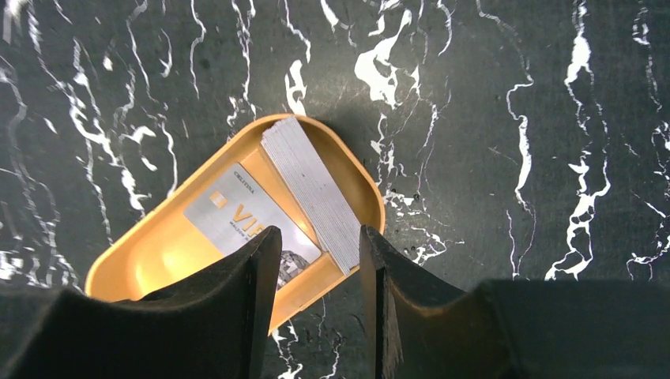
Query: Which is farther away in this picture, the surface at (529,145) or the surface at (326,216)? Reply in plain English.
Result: Between the surface at (529,145) and the surface at (326,216), the more distant from the lens is the surface at (529,145).
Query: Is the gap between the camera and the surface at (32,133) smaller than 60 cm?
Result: Yes.
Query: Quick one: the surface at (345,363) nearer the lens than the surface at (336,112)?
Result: No.
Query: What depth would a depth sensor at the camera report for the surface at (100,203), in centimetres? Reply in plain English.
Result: From where the picture was taken, the surface at (100,203) is about 23.9 cm away.
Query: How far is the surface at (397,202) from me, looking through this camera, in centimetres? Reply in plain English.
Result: The surface at (397,202) lies at roughly 23.4 cm from the camera.
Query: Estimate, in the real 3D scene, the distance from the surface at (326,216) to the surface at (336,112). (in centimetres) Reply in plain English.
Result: Measured point to point, the surface at (326,216) and the surface at (336,112) are 7.4 cm apart.
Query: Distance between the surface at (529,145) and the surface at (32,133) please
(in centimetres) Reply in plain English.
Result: The direct distance between the surface at (529,145) and the surface at (32,133) works out to 33.4 cm.
